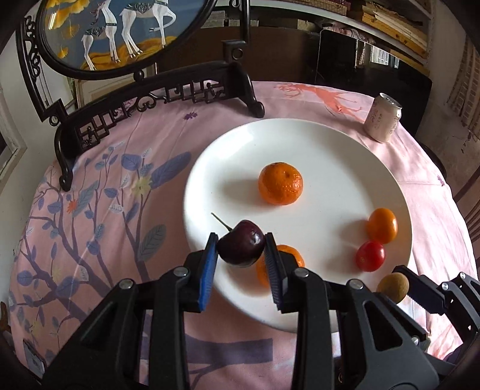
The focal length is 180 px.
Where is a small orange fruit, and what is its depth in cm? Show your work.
Location: (280, 183)
Opposite edges: (258, 183), (303, 183)
Size in the image = 303 - 258 = 45 px
True size ≈ 4.4 cm
Distance from the camera = focal length · true size / size in the image = 180 · 4.4 / 45 = 17.6 cm
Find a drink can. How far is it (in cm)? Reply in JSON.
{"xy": [384, 117], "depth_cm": 24.5}
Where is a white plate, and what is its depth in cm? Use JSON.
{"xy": [347, 183], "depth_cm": 21.1}
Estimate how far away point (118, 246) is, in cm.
16.3
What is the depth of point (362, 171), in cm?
21.3
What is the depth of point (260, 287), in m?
0.132
